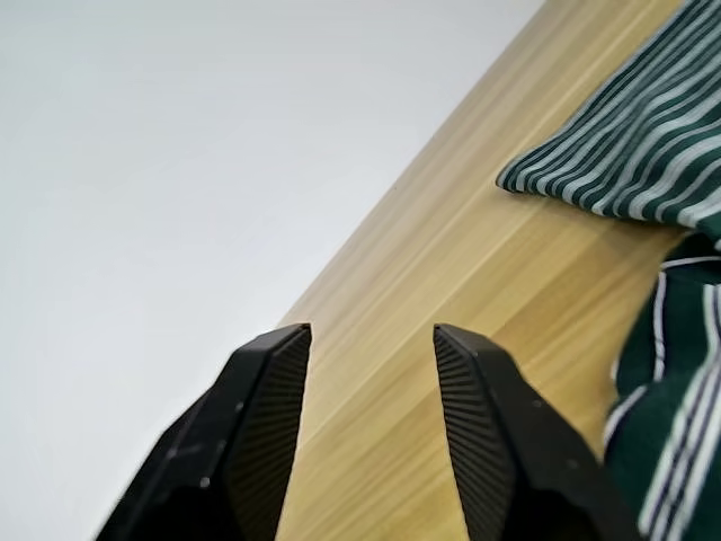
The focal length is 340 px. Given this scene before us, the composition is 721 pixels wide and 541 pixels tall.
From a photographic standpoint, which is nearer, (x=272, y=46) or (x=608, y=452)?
(x=608, y=452)

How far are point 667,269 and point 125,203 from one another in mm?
706

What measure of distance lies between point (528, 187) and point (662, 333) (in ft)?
0.571

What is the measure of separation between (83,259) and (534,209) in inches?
27.67

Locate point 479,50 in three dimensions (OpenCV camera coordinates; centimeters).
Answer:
(20.2, -42.8, 60.2)

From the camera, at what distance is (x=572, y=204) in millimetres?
229

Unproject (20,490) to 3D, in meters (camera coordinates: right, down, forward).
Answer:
(-0.696, 0.400, 0.668)

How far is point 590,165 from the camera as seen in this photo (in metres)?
0.227

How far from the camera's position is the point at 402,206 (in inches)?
22.30

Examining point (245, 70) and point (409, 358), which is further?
point (245, 70)

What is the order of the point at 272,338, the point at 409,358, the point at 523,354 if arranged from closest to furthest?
the point at 272,338 < the point at 523,354 < the point at 409,358

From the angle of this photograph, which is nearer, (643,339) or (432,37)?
(643,339)

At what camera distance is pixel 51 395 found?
63.6 centimetres

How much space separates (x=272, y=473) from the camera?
0.068m

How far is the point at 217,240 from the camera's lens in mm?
629

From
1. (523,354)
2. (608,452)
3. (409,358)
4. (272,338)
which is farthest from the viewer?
(409,358)

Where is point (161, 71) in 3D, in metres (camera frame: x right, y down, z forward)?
(-0.322, -0.351, 0.540)

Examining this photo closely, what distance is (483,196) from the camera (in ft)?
1.125

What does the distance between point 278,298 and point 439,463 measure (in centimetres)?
54.6

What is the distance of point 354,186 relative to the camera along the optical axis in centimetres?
65.3

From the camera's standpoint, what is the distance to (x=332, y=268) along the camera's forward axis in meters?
0.684

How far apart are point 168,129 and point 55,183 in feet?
0.666

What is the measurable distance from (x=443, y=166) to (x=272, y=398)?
52.2cm
